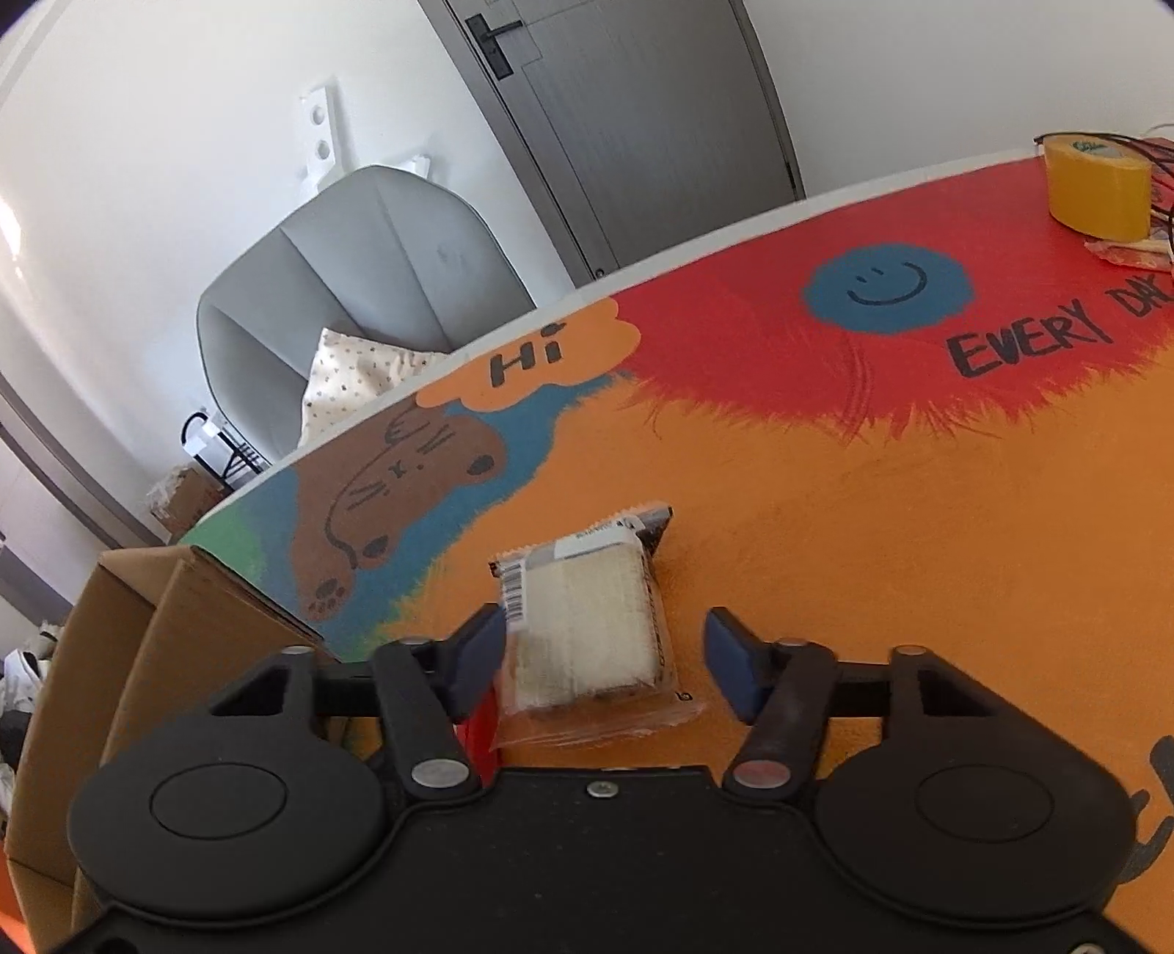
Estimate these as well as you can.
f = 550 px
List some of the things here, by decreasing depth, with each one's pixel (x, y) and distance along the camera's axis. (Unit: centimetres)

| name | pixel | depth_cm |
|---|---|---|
| brown cardboard box | [193, 493] | 195.6 |
| gray door | [651, 127] | 142.7 |
| gray chair | [385, 255] | 71.9 |
| white patterned pillow | [348, 372] | 69.2 |
| clear plastic packet | [588, 654] | 13.8 |

